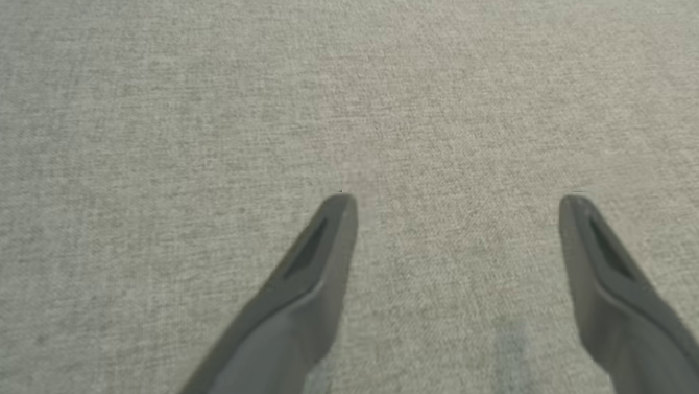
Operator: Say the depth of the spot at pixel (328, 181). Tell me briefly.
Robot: Relative to the camera, the spot at pixel (328, 181) sits at a depth of 14.9 centimeters.
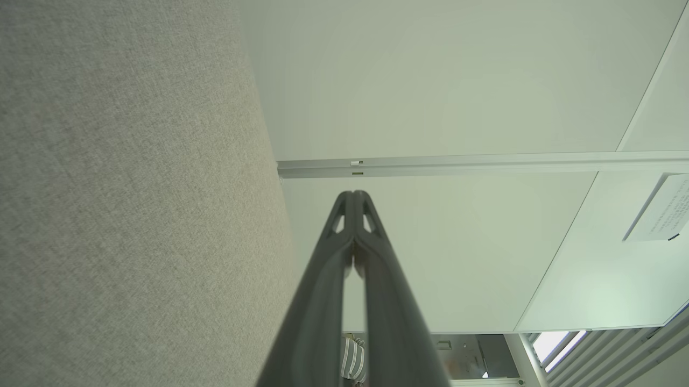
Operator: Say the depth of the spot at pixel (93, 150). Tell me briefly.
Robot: Relative to the camera, the spot at pixel (93, 150) sits at a depth of 12.9 centimeters.
